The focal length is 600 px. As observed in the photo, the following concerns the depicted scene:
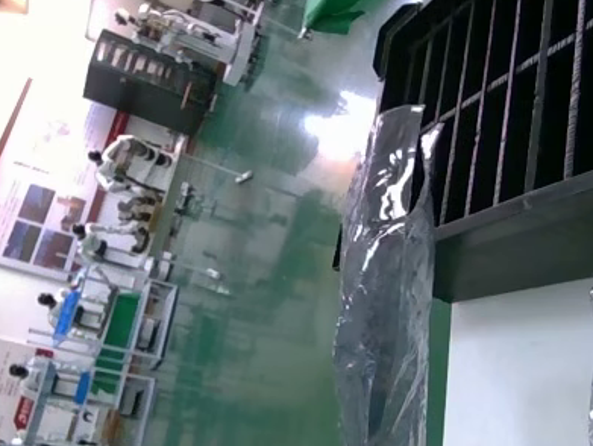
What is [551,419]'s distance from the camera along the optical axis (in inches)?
20.10

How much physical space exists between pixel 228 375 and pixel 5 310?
153.46 inches

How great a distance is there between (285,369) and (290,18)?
371.9cm

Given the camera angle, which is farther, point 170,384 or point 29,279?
point 29,279

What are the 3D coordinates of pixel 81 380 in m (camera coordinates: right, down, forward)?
(-2.208, 1.620, 6.153)

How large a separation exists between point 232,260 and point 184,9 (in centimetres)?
400.1

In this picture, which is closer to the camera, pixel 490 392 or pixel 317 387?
pixel 490 392

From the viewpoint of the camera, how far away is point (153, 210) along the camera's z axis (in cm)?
492.9

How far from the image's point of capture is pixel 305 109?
446.1 cm

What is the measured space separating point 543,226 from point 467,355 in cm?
24.1

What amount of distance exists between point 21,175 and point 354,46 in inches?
195.81

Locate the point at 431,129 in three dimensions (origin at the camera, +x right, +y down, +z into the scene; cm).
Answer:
(14.7, -10.1, 64.7)

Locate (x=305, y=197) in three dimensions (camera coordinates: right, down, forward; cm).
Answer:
(6.5, -15.5, 385.3)

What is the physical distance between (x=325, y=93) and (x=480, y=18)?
359.3 cm

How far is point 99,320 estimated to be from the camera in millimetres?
6368

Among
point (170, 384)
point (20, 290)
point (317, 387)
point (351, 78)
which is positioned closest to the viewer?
point (317, 387)

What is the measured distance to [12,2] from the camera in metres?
7.696

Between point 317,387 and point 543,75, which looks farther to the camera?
point 317,387

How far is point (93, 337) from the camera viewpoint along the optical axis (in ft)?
20.619

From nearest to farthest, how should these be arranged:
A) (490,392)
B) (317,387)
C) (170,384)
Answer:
(490,392) < (317,387) < (170,384)

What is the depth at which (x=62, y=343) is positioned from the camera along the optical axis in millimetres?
6424

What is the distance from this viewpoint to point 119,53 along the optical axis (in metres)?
7.348

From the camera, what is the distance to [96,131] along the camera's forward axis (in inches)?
300.71
